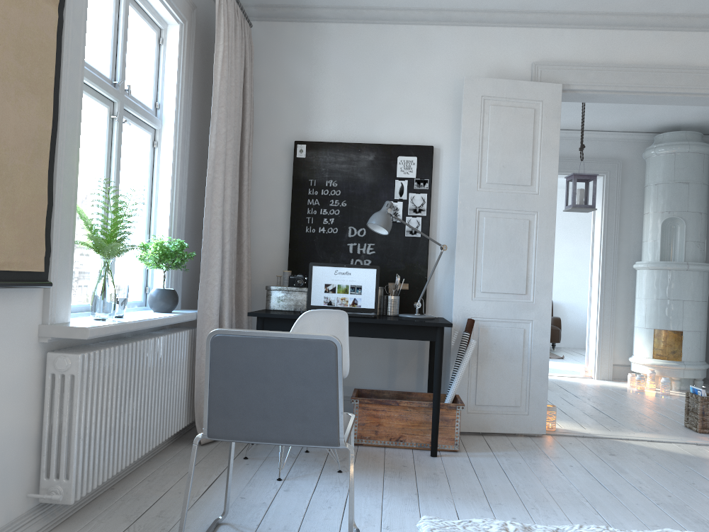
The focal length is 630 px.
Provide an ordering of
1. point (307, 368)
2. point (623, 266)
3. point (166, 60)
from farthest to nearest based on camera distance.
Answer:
point (623, 266) → point (166, 60) → point (307, 368)

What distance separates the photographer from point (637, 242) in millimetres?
7174

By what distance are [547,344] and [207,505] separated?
2485 millimetres

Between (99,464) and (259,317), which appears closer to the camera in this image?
(99,464)

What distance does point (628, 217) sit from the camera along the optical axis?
7.19 metres

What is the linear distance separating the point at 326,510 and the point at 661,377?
524 cm

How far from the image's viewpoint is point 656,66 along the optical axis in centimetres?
420

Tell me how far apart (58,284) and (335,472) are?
5.32 feet

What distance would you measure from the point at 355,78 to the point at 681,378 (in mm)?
4769

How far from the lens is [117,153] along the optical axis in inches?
117

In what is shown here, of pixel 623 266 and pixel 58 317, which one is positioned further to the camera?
pixel 623 266

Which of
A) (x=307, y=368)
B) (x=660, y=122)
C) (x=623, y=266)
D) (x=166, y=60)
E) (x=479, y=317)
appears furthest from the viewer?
(x=623, y=266)

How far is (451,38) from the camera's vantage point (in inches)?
170

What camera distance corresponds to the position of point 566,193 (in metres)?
5.75

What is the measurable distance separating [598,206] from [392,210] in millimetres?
3996

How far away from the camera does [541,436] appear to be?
4.18m

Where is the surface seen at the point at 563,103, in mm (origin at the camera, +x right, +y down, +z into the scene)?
(2040, -1590, 6167)

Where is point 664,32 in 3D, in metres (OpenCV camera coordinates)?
(2.08, -1.57, 4.24)

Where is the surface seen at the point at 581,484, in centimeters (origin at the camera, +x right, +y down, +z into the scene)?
(115, 110, 316)

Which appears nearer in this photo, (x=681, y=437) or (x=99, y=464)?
(x=99, y=464)

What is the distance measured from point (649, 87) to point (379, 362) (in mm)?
2573

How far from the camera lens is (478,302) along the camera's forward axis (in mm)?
4109

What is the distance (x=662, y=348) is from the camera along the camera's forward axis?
6565 mm
